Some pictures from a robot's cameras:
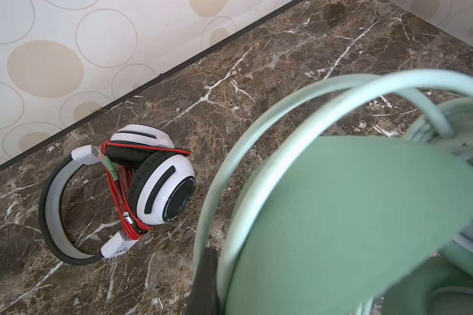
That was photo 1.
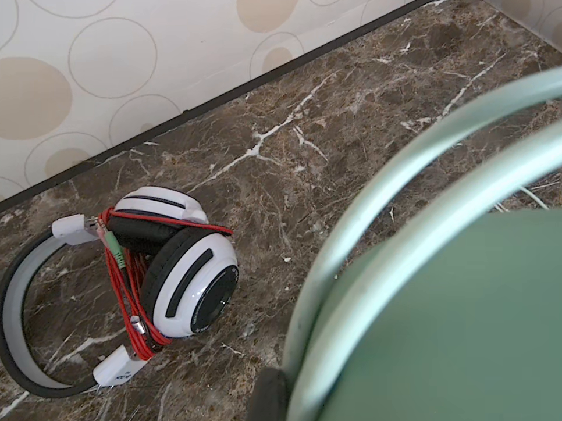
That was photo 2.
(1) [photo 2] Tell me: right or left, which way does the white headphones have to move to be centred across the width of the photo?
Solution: right
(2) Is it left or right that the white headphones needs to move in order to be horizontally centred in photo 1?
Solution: right
